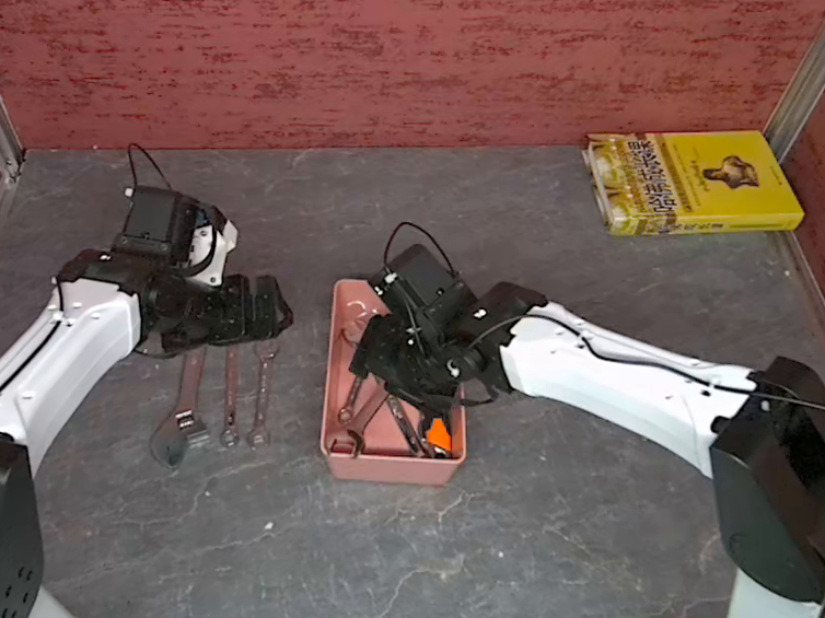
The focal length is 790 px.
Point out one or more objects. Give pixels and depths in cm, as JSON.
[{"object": "small open end wrench", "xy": [260, 436], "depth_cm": 94.0}]
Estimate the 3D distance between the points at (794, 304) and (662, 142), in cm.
29.8
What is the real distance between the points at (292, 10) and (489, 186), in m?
0.394
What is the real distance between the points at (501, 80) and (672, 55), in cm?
24.0
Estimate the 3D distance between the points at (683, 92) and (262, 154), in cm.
64.4
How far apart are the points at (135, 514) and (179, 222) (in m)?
0.367
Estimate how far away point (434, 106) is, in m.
1.200
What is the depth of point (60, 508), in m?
0.884
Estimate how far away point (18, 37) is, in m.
1.107
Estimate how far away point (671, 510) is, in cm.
89.2
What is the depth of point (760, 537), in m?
0.488
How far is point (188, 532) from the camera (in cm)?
87.4
